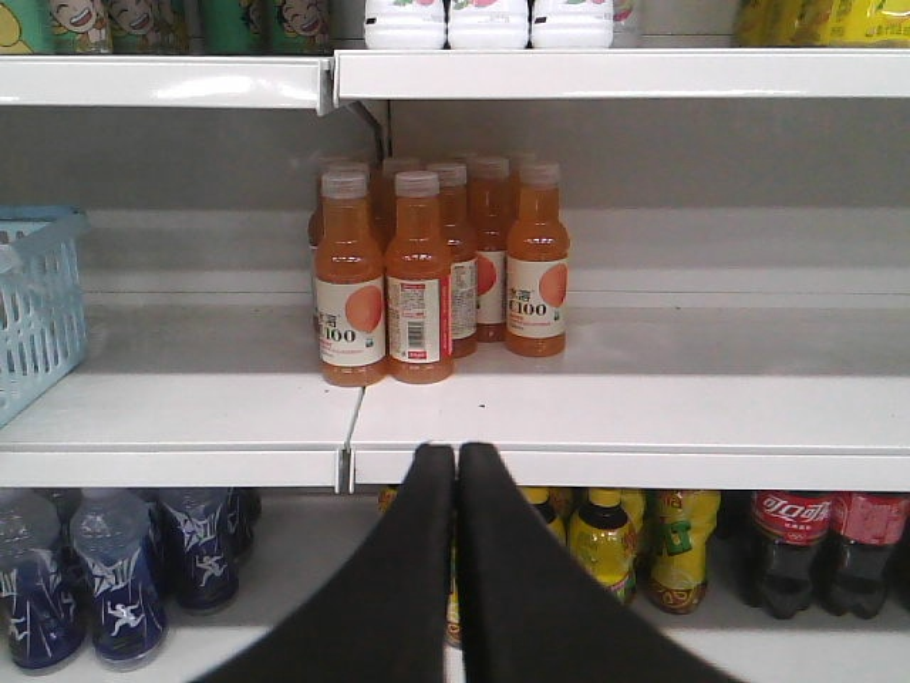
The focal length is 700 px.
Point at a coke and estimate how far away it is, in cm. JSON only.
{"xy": [791, 520], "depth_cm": 74.2}
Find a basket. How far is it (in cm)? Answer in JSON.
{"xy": [43, 313], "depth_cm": 63.6}
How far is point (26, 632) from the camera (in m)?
0.704
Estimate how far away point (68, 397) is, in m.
0.649
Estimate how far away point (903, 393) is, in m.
0.657
